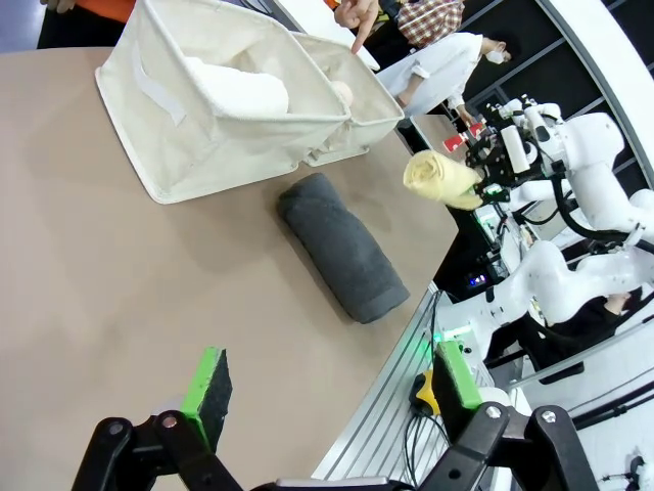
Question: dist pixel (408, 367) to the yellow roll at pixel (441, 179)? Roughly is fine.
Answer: 45 cm

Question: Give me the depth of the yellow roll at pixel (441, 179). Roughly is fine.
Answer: 60 cm

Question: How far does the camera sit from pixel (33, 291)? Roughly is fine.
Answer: 23 cm

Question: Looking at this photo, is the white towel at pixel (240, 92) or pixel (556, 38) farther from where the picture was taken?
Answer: pixel (556, 38)

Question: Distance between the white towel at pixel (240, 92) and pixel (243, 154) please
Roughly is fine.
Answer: 10 cm

